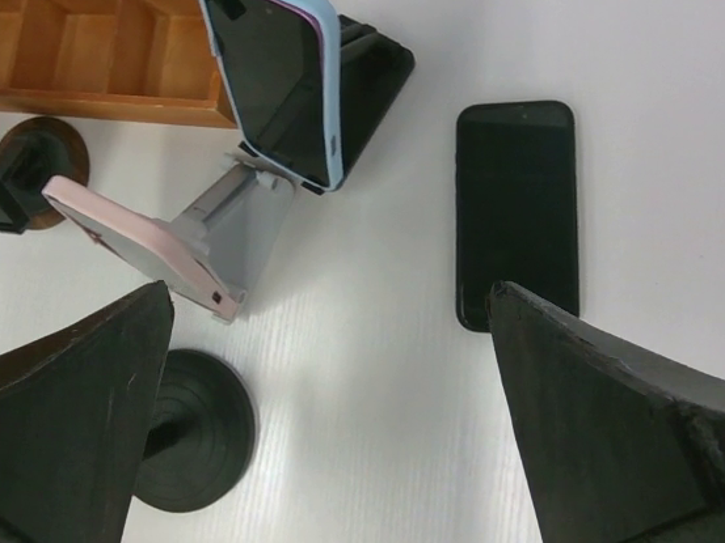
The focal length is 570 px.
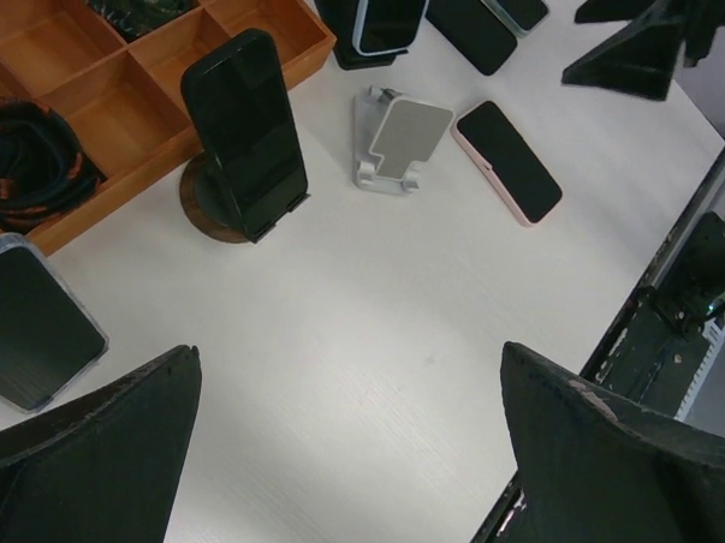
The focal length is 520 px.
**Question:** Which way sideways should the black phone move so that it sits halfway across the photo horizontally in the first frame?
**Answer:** left

